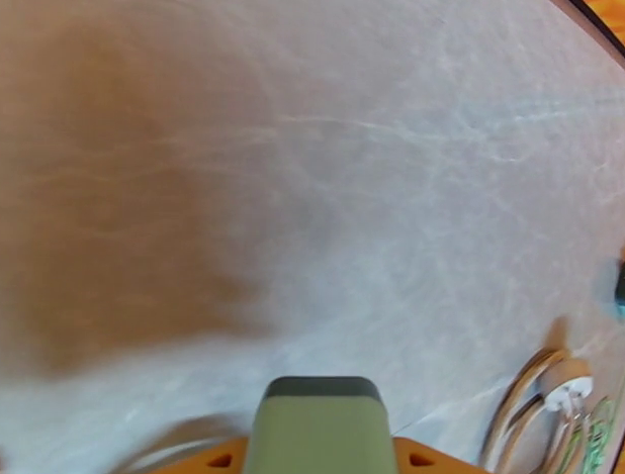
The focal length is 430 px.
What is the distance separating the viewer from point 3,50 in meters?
0.081

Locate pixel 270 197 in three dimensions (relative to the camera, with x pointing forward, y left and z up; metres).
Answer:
(0.126, 0.012, 0.012)

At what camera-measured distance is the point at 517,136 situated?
0.190 metres

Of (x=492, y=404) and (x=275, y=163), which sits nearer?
(x=275, y=163)

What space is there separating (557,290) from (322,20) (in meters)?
0.204

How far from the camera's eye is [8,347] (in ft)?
0.291

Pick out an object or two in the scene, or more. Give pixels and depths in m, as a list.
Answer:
- separate grey-green plug [320,451]: 0.063 m

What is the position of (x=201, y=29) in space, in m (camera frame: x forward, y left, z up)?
(0.110, 0.032, 0.060)

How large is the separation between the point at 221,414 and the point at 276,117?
0.305 feet

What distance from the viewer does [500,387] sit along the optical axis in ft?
0.658

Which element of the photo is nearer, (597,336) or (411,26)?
(411,26)

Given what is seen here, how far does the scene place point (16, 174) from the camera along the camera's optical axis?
8.8 cm

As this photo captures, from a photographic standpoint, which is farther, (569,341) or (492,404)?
(569,341)

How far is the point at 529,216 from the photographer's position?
0.655 ft

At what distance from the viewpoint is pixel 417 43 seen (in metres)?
0.151

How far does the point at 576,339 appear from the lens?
0.253m

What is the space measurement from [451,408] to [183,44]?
18.4 cm

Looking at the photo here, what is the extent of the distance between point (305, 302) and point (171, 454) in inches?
2.61
